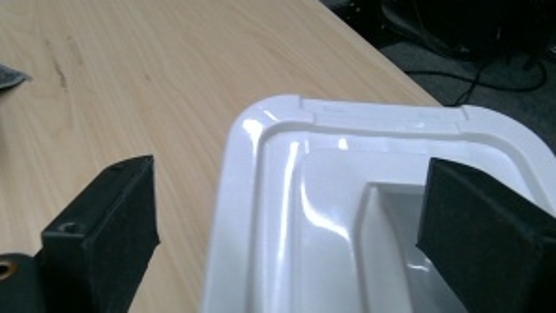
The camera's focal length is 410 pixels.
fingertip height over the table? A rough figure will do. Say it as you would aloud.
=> eight inches
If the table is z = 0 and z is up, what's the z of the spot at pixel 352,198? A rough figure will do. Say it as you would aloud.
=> five inches
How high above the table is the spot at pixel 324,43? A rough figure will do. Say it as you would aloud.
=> zero inches
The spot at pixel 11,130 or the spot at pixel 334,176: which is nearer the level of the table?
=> the spot at pixel 11,130
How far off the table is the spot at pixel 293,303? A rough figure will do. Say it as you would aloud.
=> five inches
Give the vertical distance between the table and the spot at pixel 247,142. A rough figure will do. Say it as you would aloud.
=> five inches
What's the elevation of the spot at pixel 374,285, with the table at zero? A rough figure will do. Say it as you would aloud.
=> five inches
